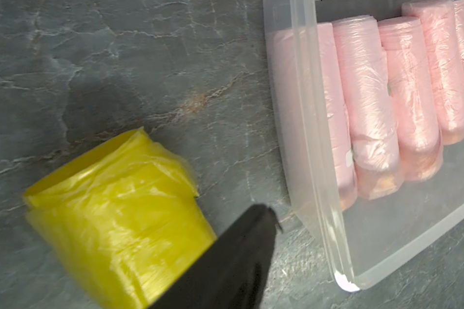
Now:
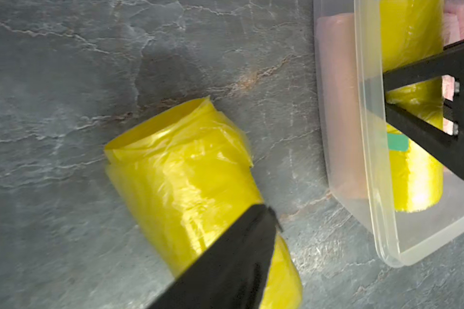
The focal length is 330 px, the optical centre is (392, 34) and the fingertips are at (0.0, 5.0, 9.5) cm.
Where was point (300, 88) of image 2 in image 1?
[254, 107]
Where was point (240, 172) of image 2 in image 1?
[181, 204]
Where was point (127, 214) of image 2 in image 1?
[57, 260]
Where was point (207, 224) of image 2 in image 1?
[141, 266]
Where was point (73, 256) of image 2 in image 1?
out of view
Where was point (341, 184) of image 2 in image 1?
[300, 204]
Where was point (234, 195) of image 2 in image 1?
[173, 230]
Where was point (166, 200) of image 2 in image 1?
[91, 246]
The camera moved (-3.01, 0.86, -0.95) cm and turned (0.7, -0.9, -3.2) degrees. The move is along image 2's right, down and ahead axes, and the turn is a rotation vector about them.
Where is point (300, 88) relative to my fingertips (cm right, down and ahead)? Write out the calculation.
Match in image 1: (254, 107)
Lens distortion: small
Without the rotation = (254, 107) rotated by (-0.7, 0.9, 3.2) degrees = (256, 103)
Parallax in x = 256 - 300 = -44 px
Pixels from centre = 256 - 392 = -136 px
Depth = (focal length × move right - pixels from centre × move ahead) / parallax = (330 × (-3.01) - (-136) × (-0.95)) / (-44) = (-993.3 - 129.2) / (-44) = -1122.5 / (-44) = 25.5 cm
Right of the camera ≈ -7.1 cm
Down from the camera ≈ 3.9 cm
From the fingertips = (right, down, depth) - fingertips = (-7.1, 3.9, 25.5) - (0.0, 5.0, 9.5) = (-7.1, -1.1, 16.0) cm
Between the fingers? no
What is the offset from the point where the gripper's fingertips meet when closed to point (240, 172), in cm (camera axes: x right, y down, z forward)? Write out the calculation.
Match in image 1: (181, 204)
Lens distortion: small
Without the rotation = (181, 204) rotated by (-0.7, 0.9, 3.2) degrees = (178, 195)
Parallax in x = 178 - 240 = -62 px
Pixels from centre = 178 - 392 = -214 px
Depth = (focal length × move right - pixels from centre × move ahead) / parallax = (330 × (-3.01) - (-214) × (-0.95)) / (-62) = (-993.3 - 203.3) / (-62) = -1196.6 / (-62) = 19.3 cm
Right of the camera ≈ -9.0 cm
Down from the camera ≈ 7.6 cm
From the fingertips = (right, down, depth) - fingertips = (-9.0, 7.6, 19.3) - (0.0, 5.0, 9.5) = (-9.0, 2.6, 9.8) cm
Between the fingers? no
